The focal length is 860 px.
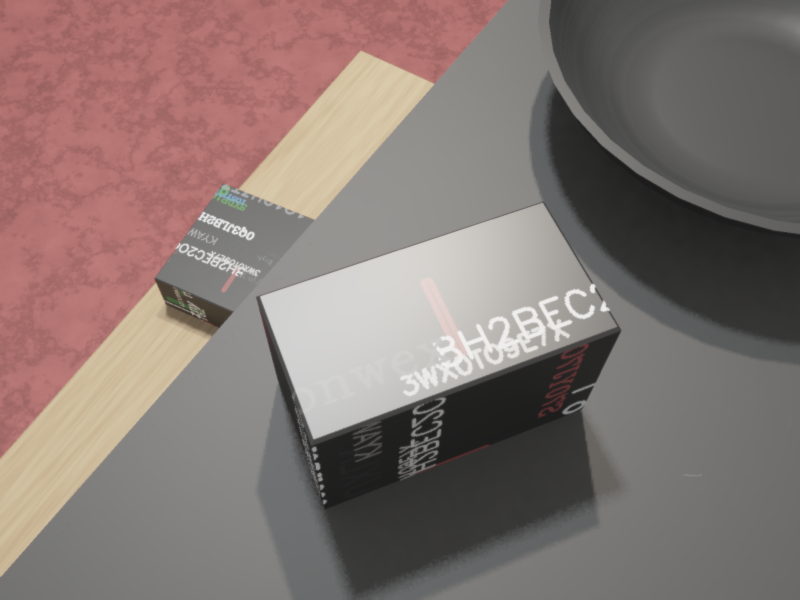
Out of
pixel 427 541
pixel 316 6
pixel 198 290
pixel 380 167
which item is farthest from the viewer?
pixel 316 6

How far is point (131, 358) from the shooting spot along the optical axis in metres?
0.597

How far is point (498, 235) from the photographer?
0.605 ft

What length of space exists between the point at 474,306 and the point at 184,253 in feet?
1.489

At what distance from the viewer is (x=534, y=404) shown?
192 mm

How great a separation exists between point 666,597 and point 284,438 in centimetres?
9.3

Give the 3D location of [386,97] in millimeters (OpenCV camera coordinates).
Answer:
(-11, -170, 722)

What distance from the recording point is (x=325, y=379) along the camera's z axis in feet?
0.548

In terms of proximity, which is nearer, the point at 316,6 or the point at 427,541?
the point at 427,541

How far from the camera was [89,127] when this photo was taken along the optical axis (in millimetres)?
1799

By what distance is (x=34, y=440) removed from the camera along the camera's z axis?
1.857 ft

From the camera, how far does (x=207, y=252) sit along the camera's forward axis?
59.8cm

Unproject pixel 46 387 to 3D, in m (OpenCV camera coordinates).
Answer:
(-0.616, 0.153, 1.501)

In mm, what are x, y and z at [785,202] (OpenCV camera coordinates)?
(106, -27, 236)

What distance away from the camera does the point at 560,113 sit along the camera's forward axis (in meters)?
0.258

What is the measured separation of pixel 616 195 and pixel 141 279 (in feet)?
4.841

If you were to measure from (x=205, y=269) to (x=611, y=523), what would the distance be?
1.445 feet

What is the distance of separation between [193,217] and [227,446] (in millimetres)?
1539

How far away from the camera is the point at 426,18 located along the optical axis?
1976 millimetres

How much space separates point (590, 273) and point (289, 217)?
0.408 meters

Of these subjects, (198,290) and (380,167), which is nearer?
(380,167)

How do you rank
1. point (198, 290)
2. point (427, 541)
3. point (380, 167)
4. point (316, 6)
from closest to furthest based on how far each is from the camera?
point (427, 541) < point (380, 167) < point (198, 290) < point (316, 6)

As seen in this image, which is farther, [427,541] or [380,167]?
[380,167]
